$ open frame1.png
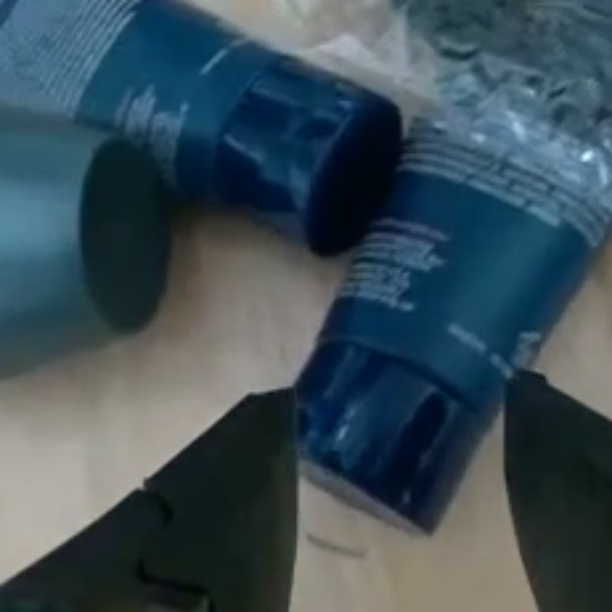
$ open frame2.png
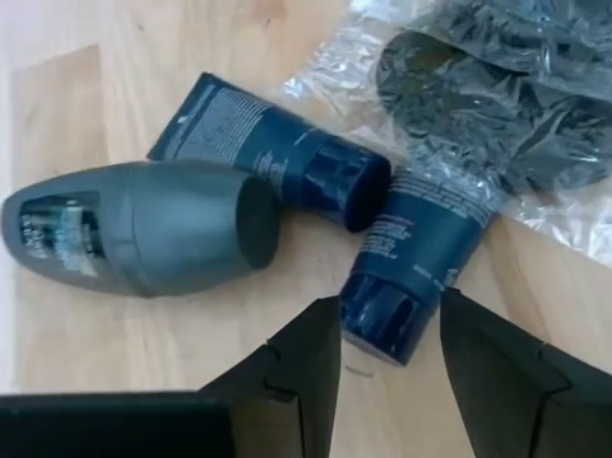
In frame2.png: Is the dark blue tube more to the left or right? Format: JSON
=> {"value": "right"}
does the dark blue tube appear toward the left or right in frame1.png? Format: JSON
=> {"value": "right"}
